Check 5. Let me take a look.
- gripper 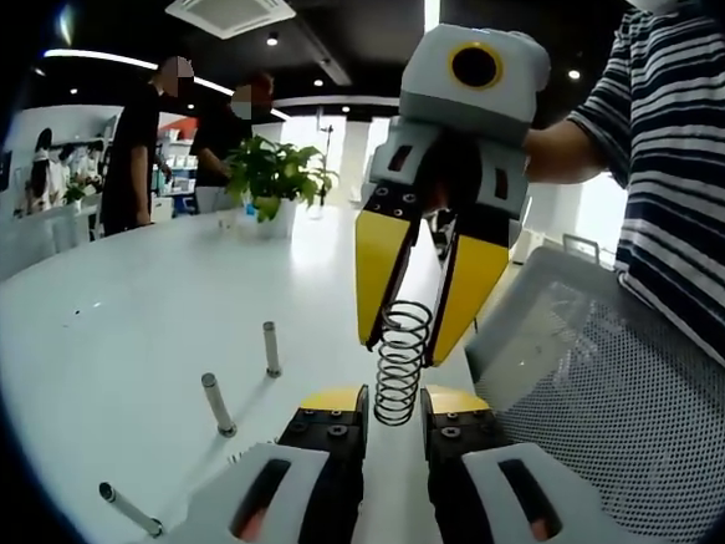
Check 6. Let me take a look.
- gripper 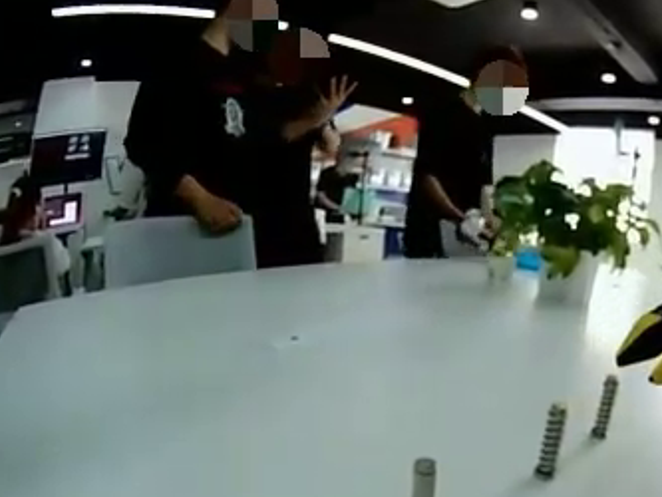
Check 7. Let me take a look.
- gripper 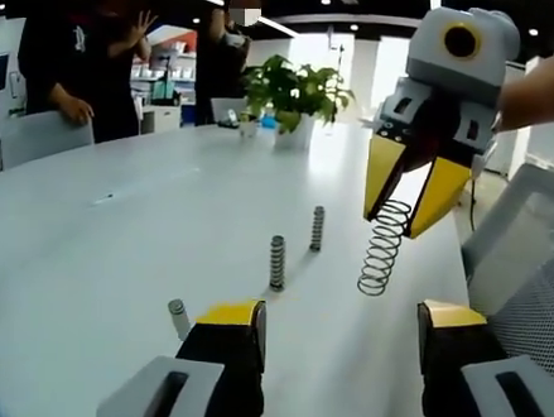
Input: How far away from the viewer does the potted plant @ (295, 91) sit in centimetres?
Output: Estimated at 83 cm.
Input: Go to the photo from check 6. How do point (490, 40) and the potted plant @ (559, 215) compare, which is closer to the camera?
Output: It looks like the potted plant @ (559, 215) is nearer.
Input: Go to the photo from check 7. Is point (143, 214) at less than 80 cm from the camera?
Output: yes
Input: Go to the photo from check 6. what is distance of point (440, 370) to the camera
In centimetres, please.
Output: The camera is 45 cm from point (440, 370).
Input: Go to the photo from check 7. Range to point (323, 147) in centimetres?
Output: Estimated at 102 cm.
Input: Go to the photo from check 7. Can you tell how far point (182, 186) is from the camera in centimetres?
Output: Point (182, 186) sits about 53 cm away.
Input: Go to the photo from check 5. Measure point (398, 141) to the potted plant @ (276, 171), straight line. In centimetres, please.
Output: It comes to 71 cm.
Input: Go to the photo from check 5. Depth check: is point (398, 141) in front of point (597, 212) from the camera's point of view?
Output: yes
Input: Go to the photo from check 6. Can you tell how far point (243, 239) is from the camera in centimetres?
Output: Approximately 122 cm.
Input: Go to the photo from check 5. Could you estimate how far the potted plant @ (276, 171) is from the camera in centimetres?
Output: It's about 73 cm away.
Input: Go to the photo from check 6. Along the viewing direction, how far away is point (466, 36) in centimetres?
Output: It's roughly 375 cm from the lens.
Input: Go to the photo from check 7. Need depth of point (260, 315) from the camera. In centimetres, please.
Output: I'd estimate 10 cm.
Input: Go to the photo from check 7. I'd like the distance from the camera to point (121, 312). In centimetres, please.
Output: Approximately 21 cm.
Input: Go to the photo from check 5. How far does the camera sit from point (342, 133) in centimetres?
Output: Roughly 445 cm.
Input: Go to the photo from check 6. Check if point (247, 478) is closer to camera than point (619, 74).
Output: yes
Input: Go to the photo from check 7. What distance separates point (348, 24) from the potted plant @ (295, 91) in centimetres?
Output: Roughly 460 cm in a straight line.
